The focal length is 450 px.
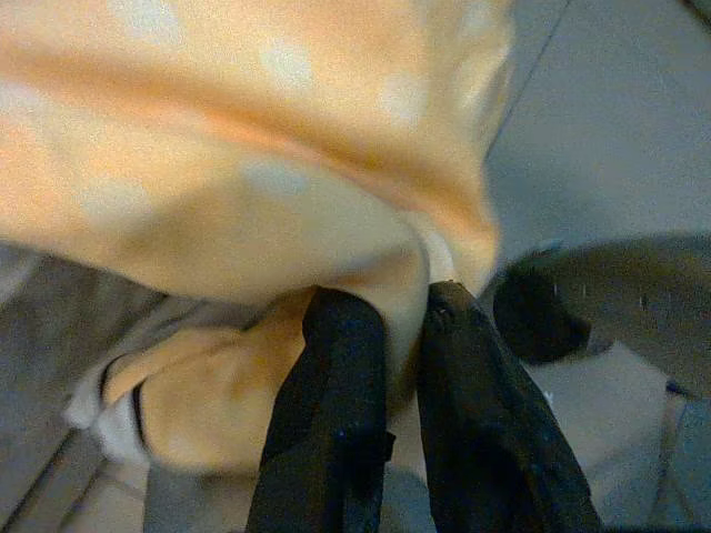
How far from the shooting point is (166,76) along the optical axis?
0.245 ft

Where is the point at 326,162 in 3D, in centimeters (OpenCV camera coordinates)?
(-0.6, -2.0, 8.5)

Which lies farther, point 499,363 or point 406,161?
point 406,161

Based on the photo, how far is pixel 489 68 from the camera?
11.9 cm

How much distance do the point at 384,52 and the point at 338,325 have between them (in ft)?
0.18

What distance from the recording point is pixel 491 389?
6.5 centimetres

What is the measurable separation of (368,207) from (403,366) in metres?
0.03

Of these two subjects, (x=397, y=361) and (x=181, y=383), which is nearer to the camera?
(x=397, y=361)

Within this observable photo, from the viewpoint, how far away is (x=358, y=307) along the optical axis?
0.242 ft

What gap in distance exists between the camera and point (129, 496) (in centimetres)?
53.1

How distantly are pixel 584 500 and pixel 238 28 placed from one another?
0.09m

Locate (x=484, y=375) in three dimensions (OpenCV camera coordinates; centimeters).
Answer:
(1.9, 1.6, 6.6)

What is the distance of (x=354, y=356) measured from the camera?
0.07 metres

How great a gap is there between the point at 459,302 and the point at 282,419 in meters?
0.04

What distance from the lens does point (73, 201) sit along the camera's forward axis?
7.0 cm

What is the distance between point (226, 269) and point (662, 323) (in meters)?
0.28

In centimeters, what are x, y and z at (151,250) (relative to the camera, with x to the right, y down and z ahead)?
(-3.5, -0.3, 7.7)

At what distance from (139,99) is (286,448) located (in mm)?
60

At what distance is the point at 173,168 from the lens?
0.07 meters

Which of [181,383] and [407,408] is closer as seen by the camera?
[407,408]

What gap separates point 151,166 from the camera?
0.07 metres
